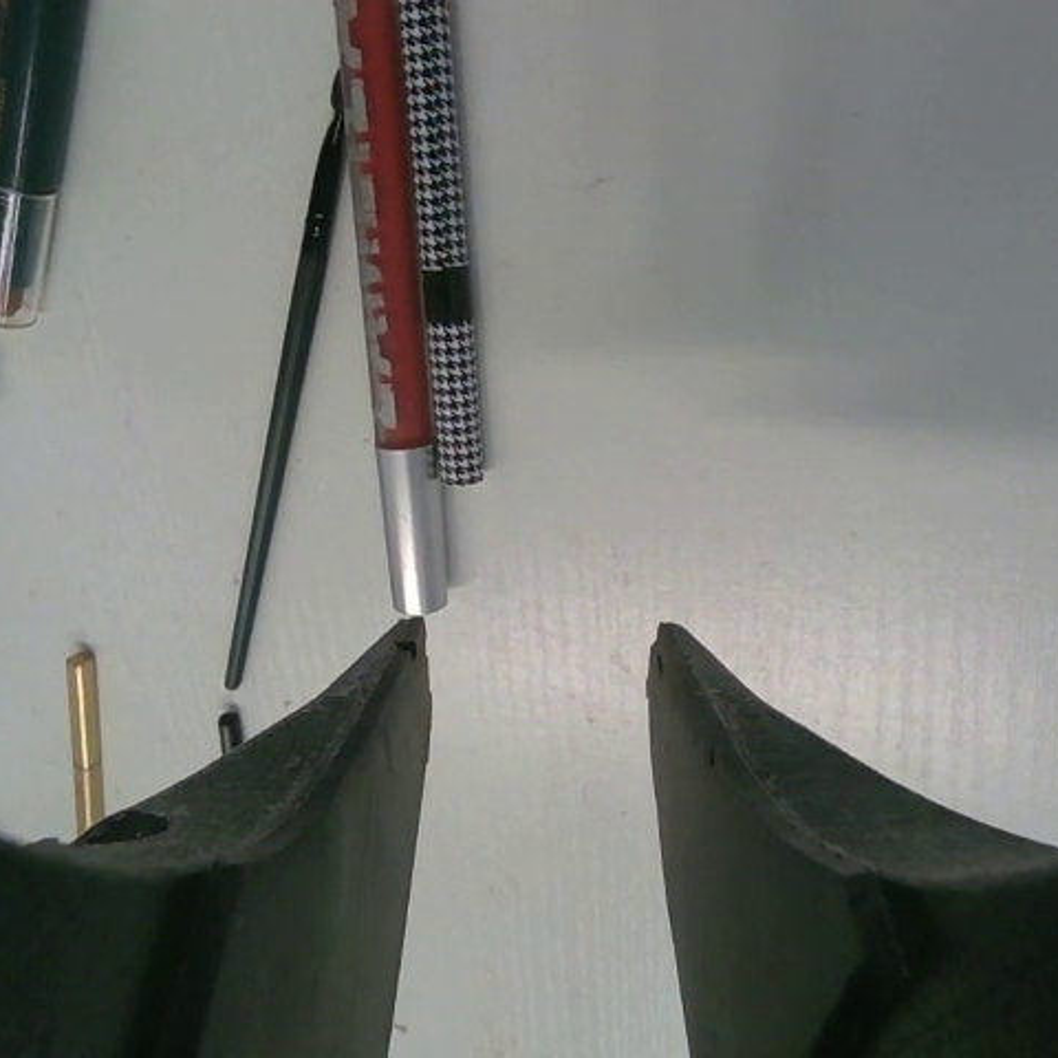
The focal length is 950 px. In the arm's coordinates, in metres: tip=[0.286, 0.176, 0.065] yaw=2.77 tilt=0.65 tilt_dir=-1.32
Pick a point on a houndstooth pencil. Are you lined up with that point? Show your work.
Houndstooth pencil: pixel (439, 89)
Where the gripper would land if it went straight down: (652, 515)
Offset right in the image ~ -0.044 m
Offset up in the image ~ 0.082 m
Image right, in the arm's axes = (cos(yaw), sin(yaw)) = (cos(2.77), sin(2.77)) = (-0.932, 0.363)
Image up, in the arm's axes = (-sin(yaw), cos(yaw)) = (-0.363, -0.932)
Move = offset right * image right + offset up * image up = -0.044 * (-0.932, 0.363) + 0.082 * (-0.363, -0.932) = (0.011, -0.092) m
Goal = tip + move = (0.286, 0.176) + (0.011, -0.092) = (0.297, 0.084) m
Length of the move = sqrt(0.011**2 + (-0.092)**2) = 0.093 m
Lined up (within 0.02 m)? 0.093 >= 0.02, so no
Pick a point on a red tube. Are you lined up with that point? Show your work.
Red tube: pixel (373, 186)
Where the gripper would land if it went straight down: (652, 515)
Offset right in the image ~ -0.056 m
Offset up in the image ~ 0.065 m
Image right, in the arm's axes = (cos(yaw), sin(yaw)) = (cos(2.77), sin(2.77)) = (-0.932, 0.363)
Image up, in the arm's axes = (-sin(yaw), cos(yaw)) = (-0.363, -0.932)
Move = offset right * image right + offset up * image up = -0.056 * (-0.932, 0.363) + 0.065 * (-0.363, -0.932) = (0.029, -0.081) m
Goal = tip + move = (0.286, 0.176) + (0.029, -0.081) = (0.315, 0.095) m
Length of the move = sqrt(0.029**2 + (-0.081)**2) = 0.086 m
Lined up (within 0.02 m)? 0.086 >= 0.02, so no
